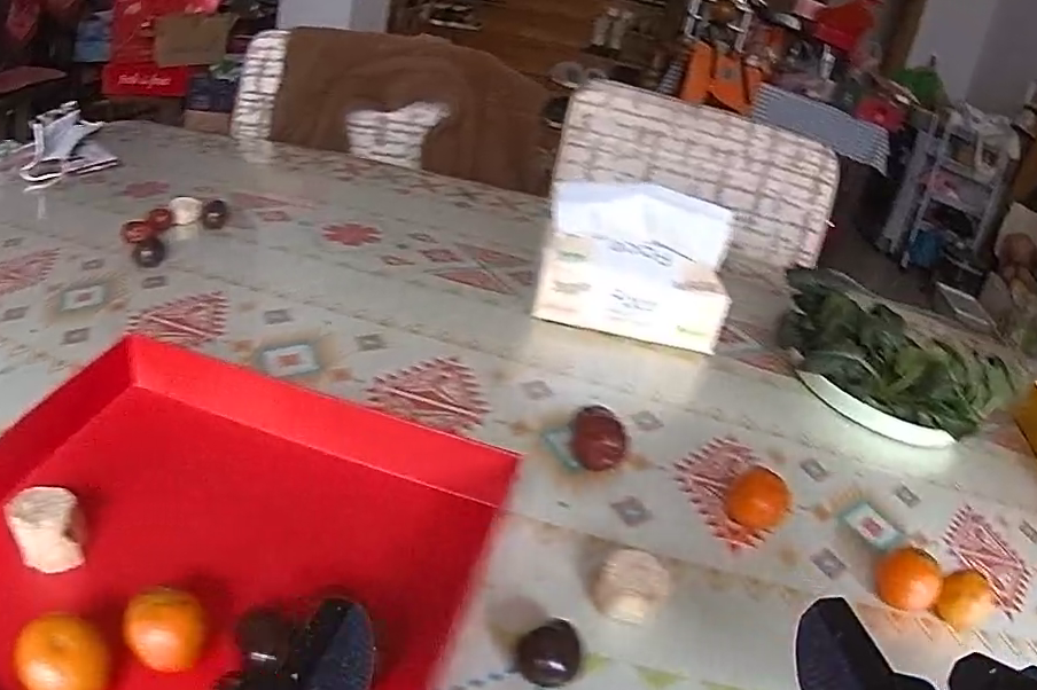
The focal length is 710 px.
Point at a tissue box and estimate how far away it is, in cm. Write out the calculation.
Pixel: (632, 284)
Endpoints: (544, 241), (719, 278)
Span in the image = √((719 − 544)² + (278 − 241)²) = 179 px
Physical span ≈ 13.5 cm
Distance = focal length × physical span / span in the image = 710 × 13.5 / 179 = 53.5 cm
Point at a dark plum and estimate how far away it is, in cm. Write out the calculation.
Pixel: (548, 650)
Endpoints: (512, 653), (583, 653)
Span in the image = 583 − 512 = 71 px
Physical span ≈ 2.8 cm
Distance = focal length × physical span / span in the image = 710 × 2.8 / 71 = 28.0 cm
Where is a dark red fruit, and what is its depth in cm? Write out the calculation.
Pixel: (599, 438)
Endpoints: (584, 407), (609, 471)
Span in the image = √((609 − 584)² + (471 − 407)²) = 69 px
Physical span ≈ 3.8 cm
Distance = focal length × physical span / span in the image = 710 × 3.8 / 69 = 39.1 cm
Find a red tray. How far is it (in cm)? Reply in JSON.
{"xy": [313, 426], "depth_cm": 33.7}
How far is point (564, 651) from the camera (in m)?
0.26
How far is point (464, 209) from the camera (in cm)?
69.4
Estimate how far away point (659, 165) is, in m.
0.97
